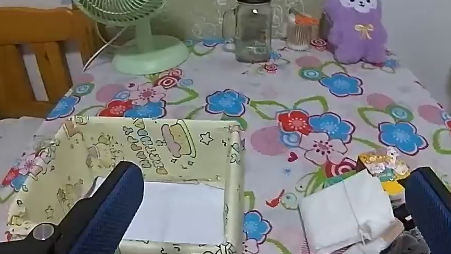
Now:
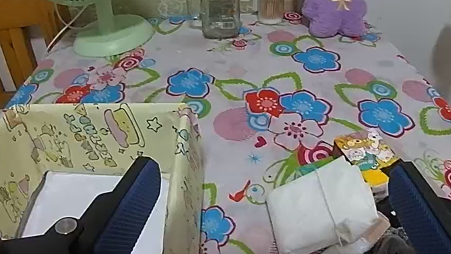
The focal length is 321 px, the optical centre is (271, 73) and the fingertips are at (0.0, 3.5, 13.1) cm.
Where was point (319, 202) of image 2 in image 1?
[344, 207]
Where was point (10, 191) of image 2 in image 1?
[66, 192]
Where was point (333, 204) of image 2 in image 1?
[357, 209]
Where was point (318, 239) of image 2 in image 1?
[344, 238]
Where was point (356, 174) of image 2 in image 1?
[376, 184]
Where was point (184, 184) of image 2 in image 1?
[238, 188]
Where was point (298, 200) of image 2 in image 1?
[327, 206]
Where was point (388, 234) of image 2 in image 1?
[403, 234]
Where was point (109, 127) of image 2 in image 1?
[165, 139]
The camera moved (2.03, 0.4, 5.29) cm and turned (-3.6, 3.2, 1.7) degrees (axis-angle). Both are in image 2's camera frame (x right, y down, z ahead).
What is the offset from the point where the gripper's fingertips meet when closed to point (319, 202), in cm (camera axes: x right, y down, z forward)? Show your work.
Same point in image 1: (344, 207)
Lens distortion: too large to triangulate
Estimated depth ≈ 25.3 cm
Right of the camera ≈ 4.0 cm
Down from the camera ≈ 10.9 cm
From the fingertips = (right, down, depth) - fingertips = (4.0, 10.9, 25.3) - (0.0, 3.5, 13.1) = (4.0, 7.4, 12.2) cm
Would closing now pinch that exact spot? no
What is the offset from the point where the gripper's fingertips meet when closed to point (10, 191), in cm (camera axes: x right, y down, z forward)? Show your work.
Same point in image 1: (66, 192)
Lens distortion: too large to triangulate
Estimated depth ≈ 20.7 cm
Right of the camera ≈ -24.3 cm
Down from the camera ≈ 10.9 cm
From the fingertips = (right, down, depth) - fingertips = (-24.3, 10.9, 20.7) - (0.0, 3.5, 13.1) = (-24.3, 7.4, 7.6) cm
Would closing now pinch that exact spot? no
